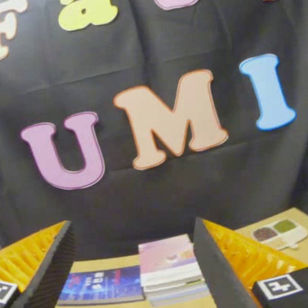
In this picture, how far from the camera is the flat book at column 101, row 287, in metres?
approximately 0.654 m

Say the depth of the divided tray at column 279, row 235. In metres, please.
approximately 0.732 m

what's the real distance the divided tray at column 279, row 235 to the surface at column 74, row 276
In metres, please.
approximately 0.671 m

How much distance separates the camera from the surface at column 41, row 158, in metres?
approximately 0.914 m

Tell me the distance between the camera and the surface at column 166, row 105. In metres, please.
approximately 0.887 m

Compare the depth of the surface at column 74, row 276 and the surface at column 82, row 30; which is closer to the camera?
the surface at column 74, row 276

Find the real distance, not the image one, between the flat book at column 101, row 287 and the surface at column 148, row 206. In metres, please.
approximately 0.396 m

